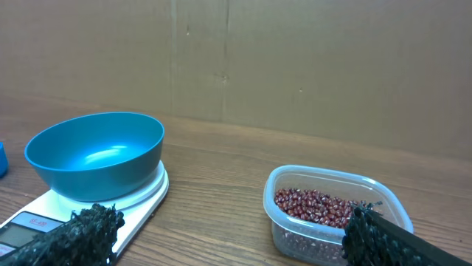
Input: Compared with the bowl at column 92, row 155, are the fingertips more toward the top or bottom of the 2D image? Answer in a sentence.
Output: The fingertips are closer to the bottom edge than the bowl at column 92, row 155.
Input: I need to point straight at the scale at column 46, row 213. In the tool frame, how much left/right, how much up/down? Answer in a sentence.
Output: Aligning the claw with the scale at column 46, row 213 in the gripper's own frame takes 0.239 m to the left and 0.148 m down.
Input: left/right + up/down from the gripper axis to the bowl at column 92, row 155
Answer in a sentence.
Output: The in-plane displacement from the gripper axis to the bowl at column 92, row 155 amounts to 0.229 m to the left and 0.123 m down.
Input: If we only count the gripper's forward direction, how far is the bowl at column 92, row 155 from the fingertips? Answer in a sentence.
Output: The approach depth from the fingertips to the bowl at column 92, row 155 is about 0.259 m.
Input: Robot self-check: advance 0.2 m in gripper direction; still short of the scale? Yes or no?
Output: no
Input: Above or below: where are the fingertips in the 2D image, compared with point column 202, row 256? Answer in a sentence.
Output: The fingertips appear above point column 202, row 256 in the 2D image.
